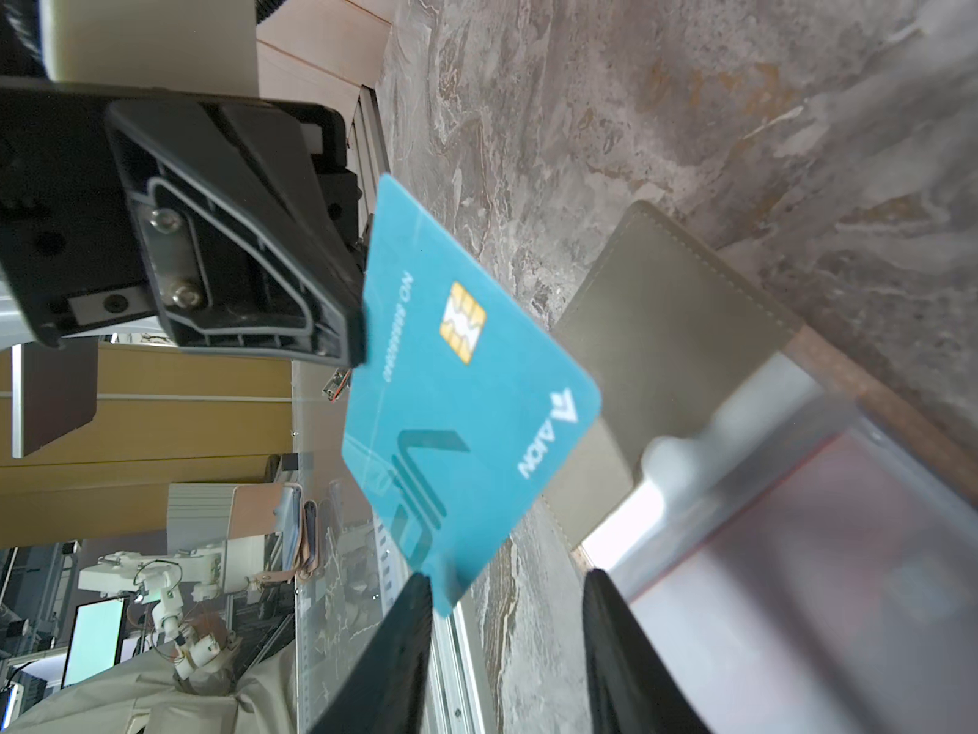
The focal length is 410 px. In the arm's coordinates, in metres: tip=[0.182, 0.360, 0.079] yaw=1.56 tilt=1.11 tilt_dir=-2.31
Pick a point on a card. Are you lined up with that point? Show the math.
Card: at (472, 394)
Where the gripper would land if lowered vertically: (646, 555)
Error right in the picture ≈ 0.021 m (measured parallel to the ground, though from here the point appears left of the landing spot)
Error up in the picture ≈ 0.040 m
Picture right, in the arm's axes = (cos(yaw), sin(yaw)) = (cos(1.56), sin(1.56)) = (0.011, 1.000)
Picture up, in the arm's axes = (-sin(yaw), cos(yaw)) = (-1.000, 0.011)
Move = error right × picture right + error up × picture up = 0.021 × (0.011, 1.000) + 0.040 × (-1.000, 0.011) = (-0.040, 0.021) m
Goal = tip + move = (0.182, 0.360) + (-0.040, 0.021) = (0.142, 0.381) m
Length of the move = √((-0.040)² + 0.021²) = 0.045 m
Lined up (within 0.02 m)? 0.045 ≥ 0.02, so no
